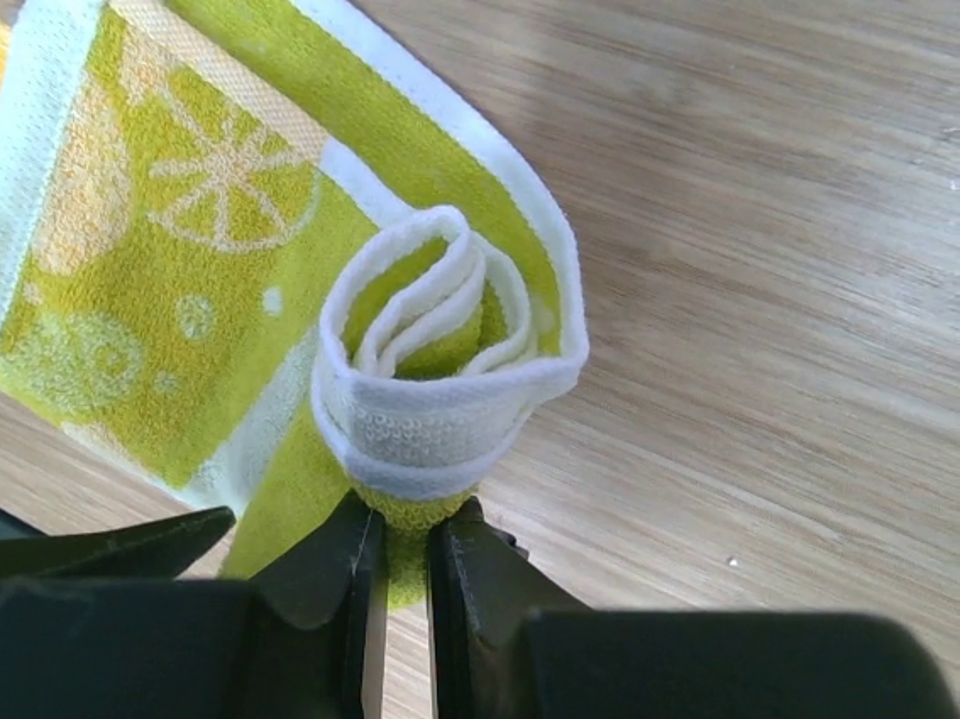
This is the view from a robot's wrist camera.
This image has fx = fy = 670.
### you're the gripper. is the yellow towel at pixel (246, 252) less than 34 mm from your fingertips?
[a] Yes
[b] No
[b] No

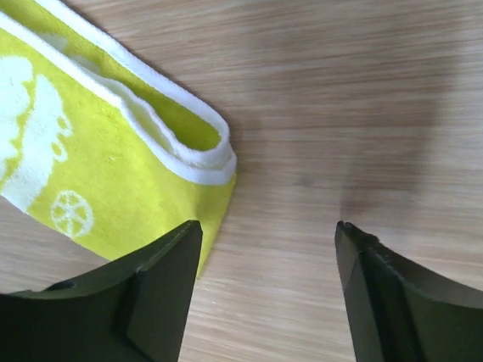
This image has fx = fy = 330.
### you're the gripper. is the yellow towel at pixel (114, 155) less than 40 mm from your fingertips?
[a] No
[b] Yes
[a] No

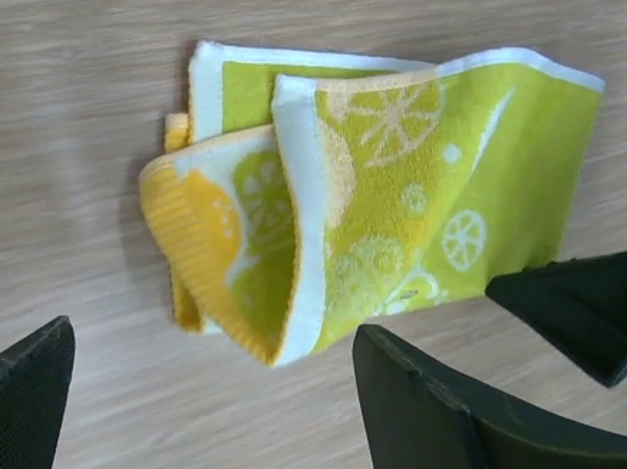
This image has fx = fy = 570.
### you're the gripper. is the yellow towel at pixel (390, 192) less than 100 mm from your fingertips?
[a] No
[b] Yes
[a] No

